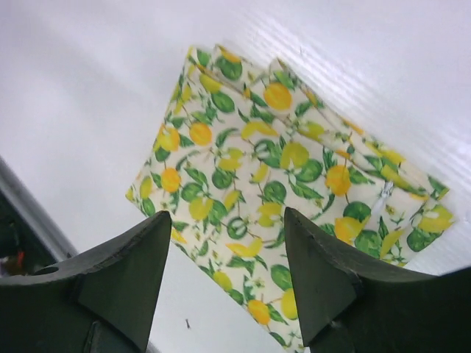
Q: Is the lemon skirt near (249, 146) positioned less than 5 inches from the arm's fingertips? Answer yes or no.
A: yes
